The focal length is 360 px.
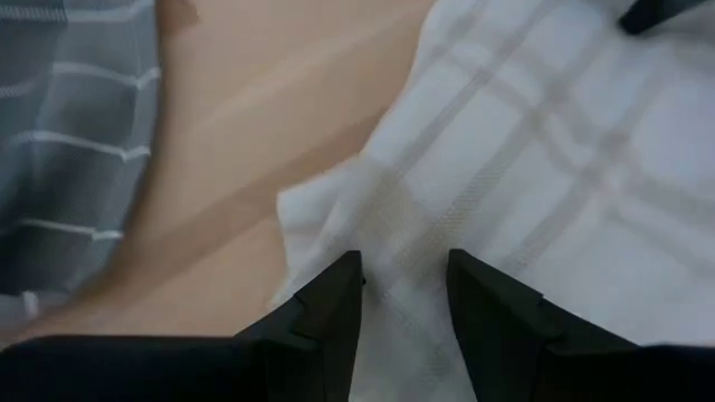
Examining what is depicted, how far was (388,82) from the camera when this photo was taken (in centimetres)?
16.4

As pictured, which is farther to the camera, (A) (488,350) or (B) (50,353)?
(A) (488,350)

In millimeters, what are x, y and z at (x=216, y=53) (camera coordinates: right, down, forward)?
(-62, -66, 155)

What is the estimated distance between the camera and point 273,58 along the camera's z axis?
15.8 centimetres

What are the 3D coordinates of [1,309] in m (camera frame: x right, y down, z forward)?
(-0.105, 0.031, 0.105)

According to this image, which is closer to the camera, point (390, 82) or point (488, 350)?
point (488, 350)

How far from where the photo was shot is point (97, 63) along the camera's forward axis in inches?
5.48

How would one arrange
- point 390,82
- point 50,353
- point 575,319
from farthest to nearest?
point 390,82 > point 575,319 > point 50,353

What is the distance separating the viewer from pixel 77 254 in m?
0.121

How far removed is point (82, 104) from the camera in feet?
0.432

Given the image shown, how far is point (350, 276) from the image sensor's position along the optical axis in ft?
0.280

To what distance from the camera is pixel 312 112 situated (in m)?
0.155

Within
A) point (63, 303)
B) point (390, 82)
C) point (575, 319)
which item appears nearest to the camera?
point (575, 319)

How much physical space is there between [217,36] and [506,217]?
0.144 meters

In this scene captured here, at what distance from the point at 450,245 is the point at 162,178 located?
11.3cm

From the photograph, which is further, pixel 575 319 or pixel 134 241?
pixel 134 241

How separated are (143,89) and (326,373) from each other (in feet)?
0.433

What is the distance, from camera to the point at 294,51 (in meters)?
0.161

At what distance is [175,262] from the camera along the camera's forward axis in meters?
0.131

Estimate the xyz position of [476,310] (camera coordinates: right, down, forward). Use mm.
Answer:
(26, 24, 81)

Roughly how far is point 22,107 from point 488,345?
0.563 feet

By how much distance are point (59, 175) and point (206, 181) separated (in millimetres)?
47
